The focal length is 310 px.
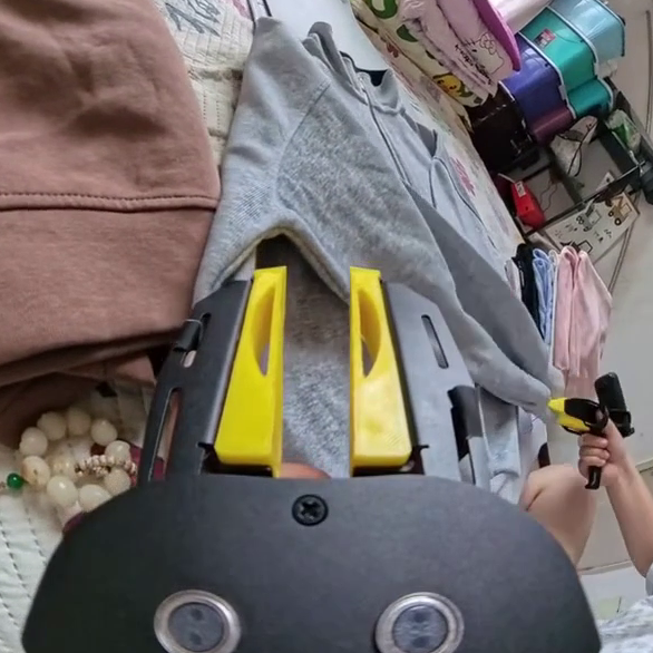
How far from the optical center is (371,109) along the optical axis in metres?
0.46

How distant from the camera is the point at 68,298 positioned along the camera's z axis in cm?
10.8

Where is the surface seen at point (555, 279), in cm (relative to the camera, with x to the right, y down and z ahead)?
(67.0, -10.9, 77.1)

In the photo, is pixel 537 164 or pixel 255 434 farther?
pixel 537 164

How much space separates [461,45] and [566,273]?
1182 millimetres

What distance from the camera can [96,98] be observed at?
4.98 inches

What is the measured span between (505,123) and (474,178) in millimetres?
1298

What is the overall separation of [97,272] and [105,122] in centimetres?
10.1

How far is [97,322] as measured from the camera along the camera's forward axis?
0.12m

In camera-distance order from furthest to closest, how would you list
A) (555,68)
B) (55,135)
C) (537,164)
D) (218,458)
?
(537,164) → (555,68) → (55,135) → (218,458)

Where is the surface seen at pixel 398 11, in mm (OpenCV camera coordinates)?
(311, -1235, 817)

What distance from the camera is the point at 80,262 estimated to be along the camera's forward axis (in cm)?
11.8

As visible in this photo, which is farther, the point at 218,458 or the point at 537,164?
the point at 537,164

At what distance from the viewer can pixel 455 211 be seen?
22.36 inches

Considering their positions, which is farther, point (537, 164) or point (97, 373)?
point (537, 164)

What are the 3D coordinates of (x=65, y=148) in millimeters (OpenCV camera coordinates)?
(-153, -95, 122)

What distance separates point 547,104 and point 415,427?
2652mm

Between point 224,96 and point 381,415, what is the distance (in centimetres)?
34.9

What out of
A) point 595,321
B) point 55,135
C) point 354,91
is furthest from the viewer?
point 595,321

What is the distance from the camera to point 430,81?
120.1 centimetres

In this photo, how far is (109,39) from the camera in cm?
12.0

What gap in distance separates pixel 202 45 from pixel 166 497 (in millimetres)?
450

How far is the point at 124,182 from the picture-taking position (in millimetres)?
145
